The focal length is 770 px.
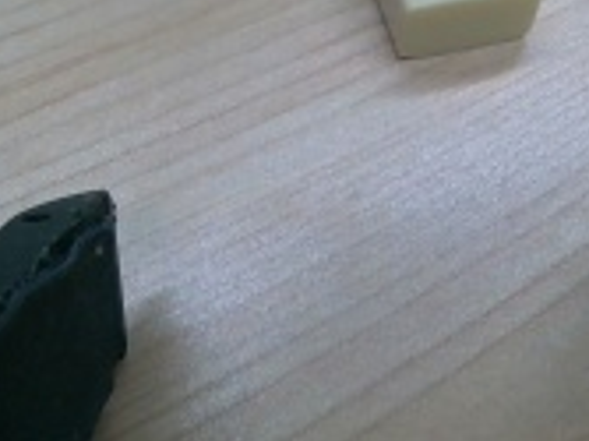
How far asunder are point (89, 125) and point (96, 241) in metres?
0.043

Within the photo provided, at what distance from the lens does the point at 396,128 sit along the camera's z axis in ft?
0.392

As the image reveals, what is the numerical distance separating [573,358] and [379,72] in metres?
0.054

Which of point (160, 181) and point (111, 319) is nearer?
point (111, 319)

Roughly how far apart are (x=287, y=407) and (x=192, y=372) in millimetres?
14

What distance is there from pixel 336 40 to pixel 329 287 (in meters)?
0.044

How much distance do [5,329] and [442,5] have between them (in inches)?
3.15

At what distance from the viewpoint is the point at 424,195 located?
0.374 feet

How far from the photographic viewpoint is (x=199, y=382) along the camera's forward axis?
0.103 m

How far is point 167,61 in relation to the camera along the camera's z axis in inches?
5.01

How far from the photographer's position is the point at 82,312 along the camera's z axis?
0.081 metres

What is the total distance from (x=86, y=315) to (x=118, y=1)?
7.1 cm

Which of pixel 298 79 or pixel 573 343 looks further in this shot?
pixel 298 79

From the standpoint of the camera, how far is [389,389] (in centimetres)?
10.1

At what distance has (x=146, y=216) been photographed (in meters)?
0.114

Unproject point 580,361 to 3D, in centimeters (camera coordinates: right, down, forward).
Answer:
(3.9, 1.9, 10.2)

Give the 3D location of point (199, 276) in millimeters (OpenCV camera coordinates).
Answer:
(-13, 8, 110)

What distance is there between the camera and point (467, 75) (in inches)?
4.86

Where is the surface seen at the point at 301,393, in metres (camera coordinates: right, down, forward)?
(0.001, 0.023, 0.102)

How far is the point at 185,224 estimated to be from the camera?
4.47 inches
